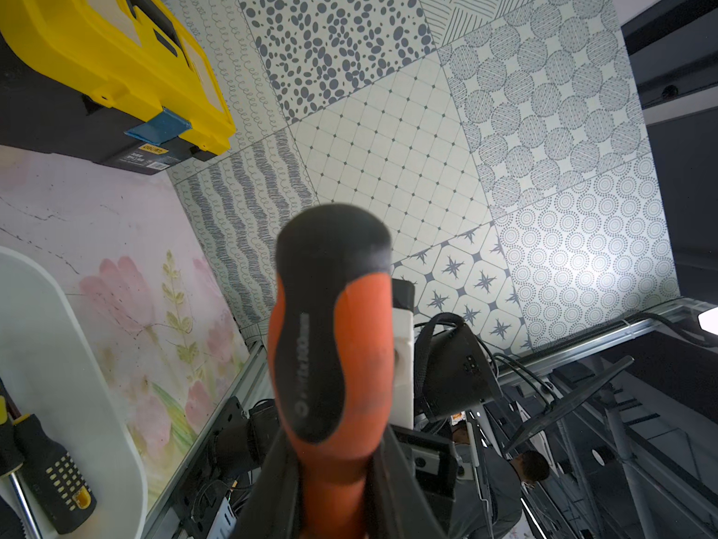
depth of the surface at (164,191) ... 58 cm
further back: the surface at (117,191) or the surface at (39,405) ... the surface at (117,191)
lens-to-surface at (89,130) distance ... 33 cm
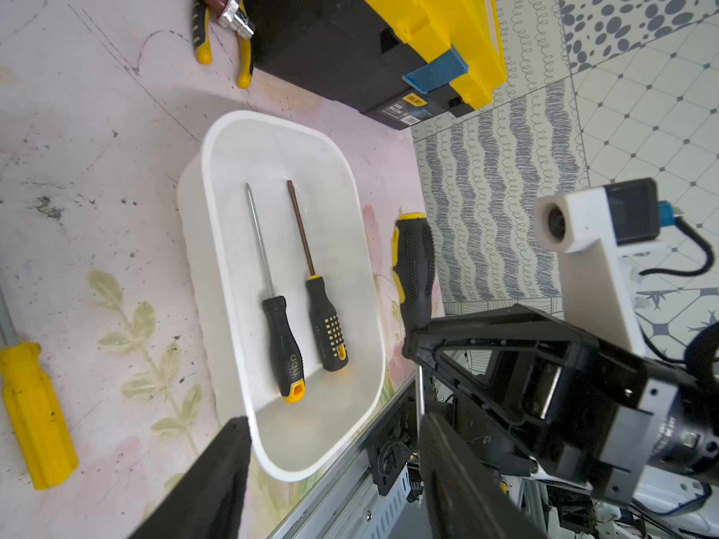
depth of the surface at (132,236) ... 19 cm
further back: the surface at (383,202) or the surface at (621,488) ... the surface at (383,202)
lens-to-surface at (389,393) distance ... 44 cm
